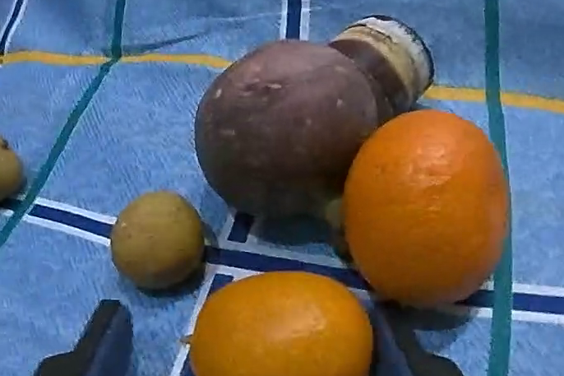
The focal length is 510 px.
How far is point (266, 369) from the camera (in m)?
0.093
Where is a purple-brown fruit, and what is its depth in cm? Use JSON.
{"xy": [279, 127], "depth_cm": 11.6}
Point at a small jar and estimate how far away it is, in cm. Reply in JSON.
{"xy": [391, 59], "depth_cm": 14.3}
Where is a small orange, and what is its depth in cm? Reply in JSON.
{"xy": [279, 345], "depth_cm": 9.4}
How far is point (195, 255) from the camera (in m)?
0.133
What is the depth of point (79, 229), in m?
0.155
